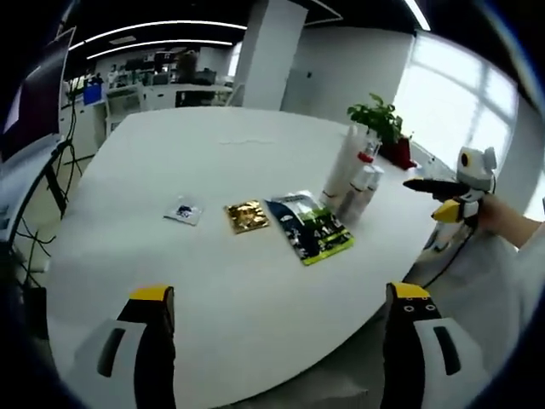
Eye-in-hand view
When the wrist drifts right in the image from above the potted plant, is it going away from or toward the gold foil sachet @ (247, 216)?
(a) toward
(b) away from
b
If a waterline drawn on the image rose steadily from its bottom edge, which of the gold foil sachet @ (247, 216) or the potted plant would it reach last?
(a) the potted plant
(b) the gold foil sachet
a
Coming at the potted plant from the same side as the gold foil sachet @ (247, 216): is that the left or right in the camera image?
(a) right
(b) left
b
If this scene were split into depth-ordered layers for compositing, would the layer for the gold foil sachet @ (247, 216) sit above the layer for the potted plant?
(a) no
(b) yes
b
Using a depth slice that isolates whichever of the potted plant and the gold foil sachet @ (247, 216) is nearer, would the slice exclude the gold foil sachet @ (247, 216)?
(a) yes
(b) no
b
